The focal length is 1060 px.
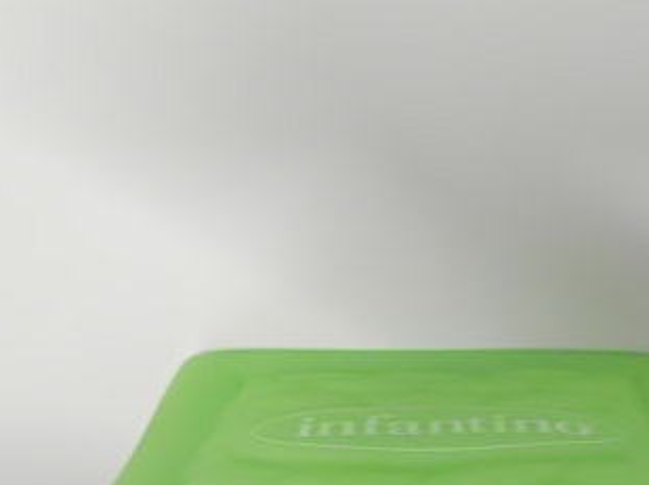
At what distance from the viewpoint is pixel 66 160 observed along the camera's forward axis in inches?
4.41

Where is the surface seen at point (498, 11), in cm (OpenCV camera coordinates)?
(1.7, -2.2, 10.4)

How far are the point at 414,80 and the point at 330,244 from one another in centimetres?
1.9

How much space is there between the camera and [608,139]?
0.347ft

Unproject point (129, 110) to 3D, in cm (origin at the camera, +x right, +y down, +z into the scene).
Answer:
(-1.9, -1.3, 11.0)

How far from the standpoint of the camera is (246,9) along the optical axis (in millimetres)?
107

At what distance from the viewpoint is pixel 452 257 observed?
0.110 m

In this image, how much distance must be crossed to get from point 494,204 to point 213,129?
0.096 ft

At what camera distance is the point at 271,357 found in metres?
0.112

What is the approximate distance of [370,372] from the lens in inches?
4.16

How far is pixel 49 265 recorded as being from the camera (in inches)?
4.51

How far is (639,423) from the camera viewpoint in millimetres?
90

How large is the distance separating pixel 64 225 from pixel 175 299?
0.52 inches

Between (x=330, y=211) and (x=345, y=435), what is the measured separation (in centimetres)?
2.8

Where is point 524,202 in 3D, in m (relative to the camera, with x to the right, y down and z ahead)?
(0.020, -0.004, 0.108)

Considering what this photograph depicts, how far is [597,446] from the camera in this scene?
0.284 ft

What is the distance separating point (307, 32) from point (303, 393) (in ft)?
0.116

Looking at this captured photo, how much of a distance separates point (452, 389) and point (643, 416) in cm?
1.8
